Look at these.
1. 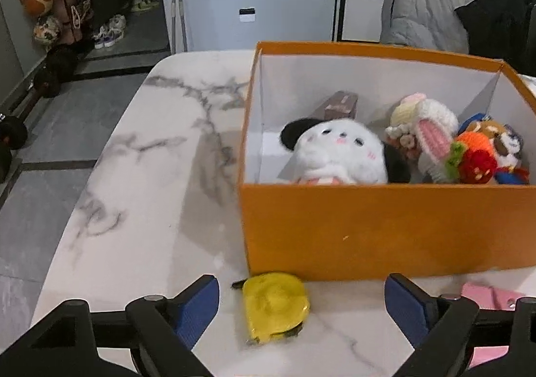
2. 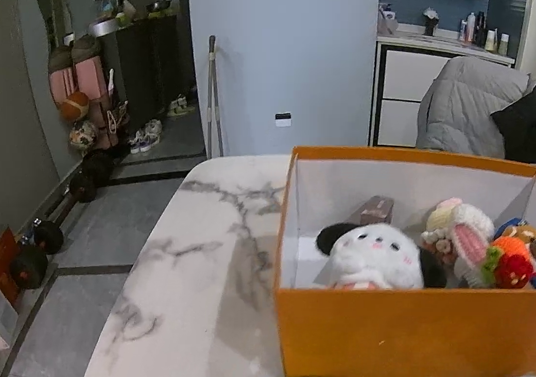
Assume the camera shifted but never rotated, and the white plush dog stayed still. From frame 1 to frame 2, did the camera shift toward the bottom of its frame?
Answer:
no
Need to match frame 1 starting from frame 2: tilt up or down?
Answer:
down
